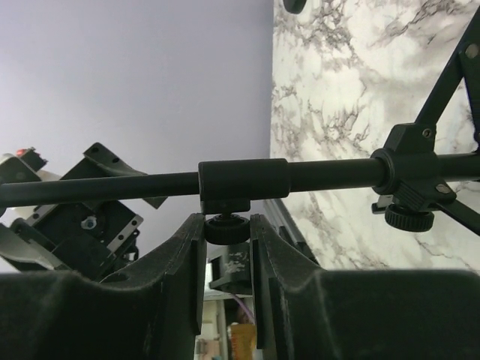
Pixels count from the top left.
The gap from the gripper tips to the small knob at (227,231) is around 2.3 centimetres.
